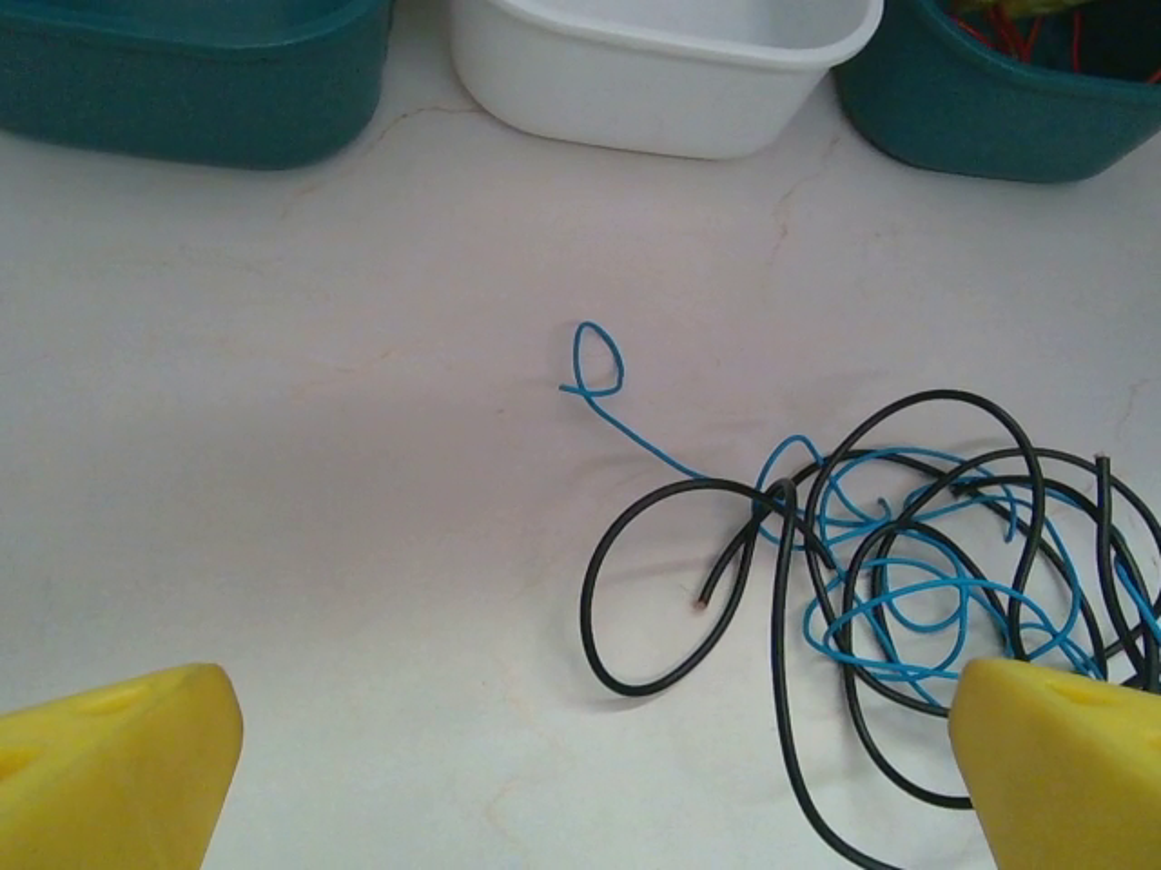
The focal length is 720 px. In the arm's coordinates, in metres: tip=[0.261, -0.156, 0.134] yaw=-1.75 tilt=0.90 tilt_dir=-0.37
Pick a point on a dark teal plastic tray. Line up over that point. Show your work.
Dark teal plastic tray: pixel (231, 82)
Where the gripper would land: (496, 729)
Error right in the picture ≈ -0.089 m
Error up in the picture ≈ 0.171 m
Picture right, in the arm's axes = (cos(yaw), sin(yaw)) = (cos(-1.75), sin(-1.75)) = (-0.178, -0.984)
Picture up, in the arm's axes = (-sin(yaw), cos(yaw)) = (0.984, -0.178)
Move = error right × picture right + error up × picture up = -0.089 × (-0.178, -0.984) + 0.171 × (0.984, -0.178) = (0.184, 0.057) m
New position = tip + move = (0.261, -0.156) + (0.184, 0.057) = (0.445, -0.099) m
Length of the move = √(0.184² + 0.057²) = 0.193 m
Lined up already (within 0.02 m)? 0.193 ≥ 0.02, so no
